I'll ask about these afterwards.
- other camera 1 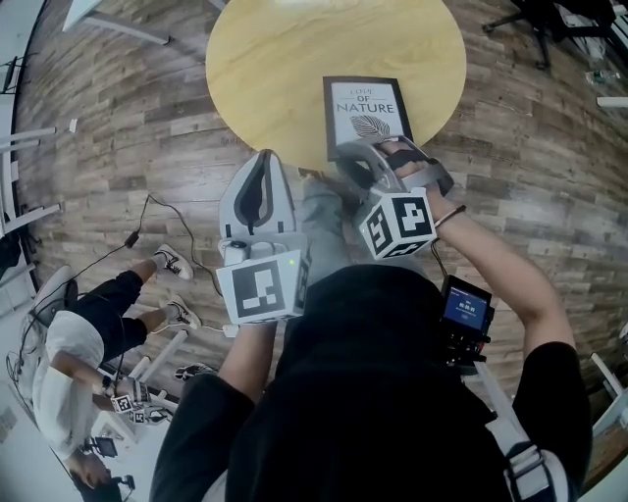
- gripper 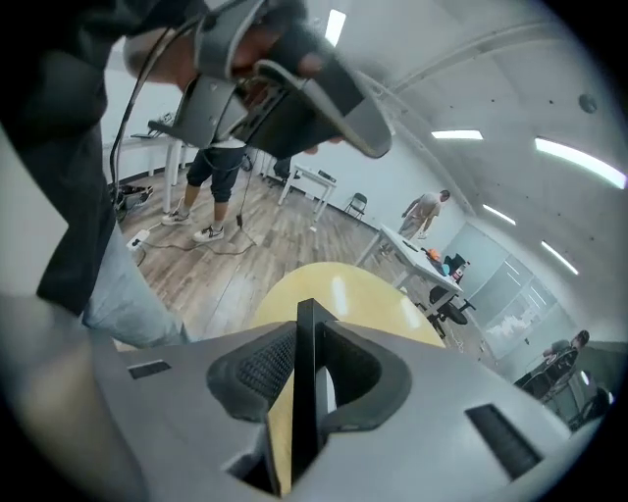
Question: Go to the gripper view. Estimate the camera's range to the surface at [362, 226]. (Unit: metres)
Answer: 4.51 metres

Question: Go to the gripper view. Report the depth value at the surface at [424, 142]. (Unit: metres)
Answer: 2.85 metres

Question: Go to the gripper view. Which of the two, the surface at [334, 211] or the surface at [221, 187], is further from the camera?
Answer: The surface at [334, 211]

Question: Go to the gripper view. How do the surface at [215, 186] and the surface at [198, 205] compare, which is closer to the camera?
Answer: The surface at [215, 186]

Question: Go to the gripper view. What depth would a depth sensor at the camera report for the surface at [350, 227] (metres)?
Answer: 3.70 metres

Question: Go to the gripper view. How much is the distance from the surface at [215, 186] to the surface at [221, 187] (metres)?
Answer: 0.05 metres

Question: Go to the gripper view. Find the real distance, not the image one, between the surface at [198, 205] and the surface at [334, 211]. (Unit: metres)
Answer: 3.46 metres

